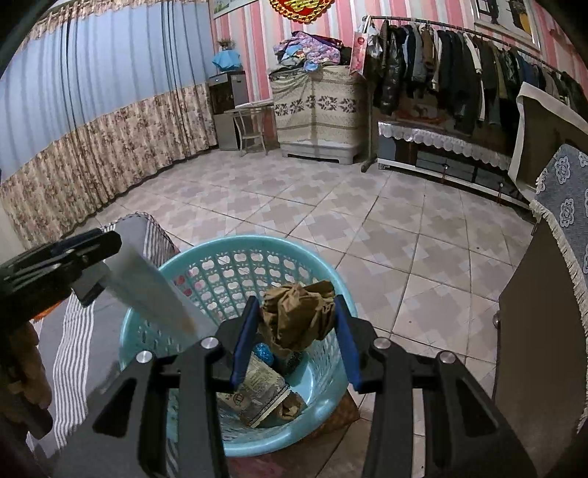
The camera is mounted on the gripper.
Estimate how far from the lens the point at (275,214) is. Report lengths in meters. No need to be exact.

1.30

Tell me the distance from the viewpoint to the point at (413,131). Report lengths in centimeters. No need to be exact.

142

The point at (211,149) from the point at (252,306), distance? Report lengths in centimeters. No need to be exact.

322

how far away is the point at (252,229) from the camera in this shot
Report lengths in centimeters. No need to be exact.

120

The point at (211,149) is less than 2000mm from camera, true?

No

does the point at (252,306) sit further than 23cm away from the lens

No

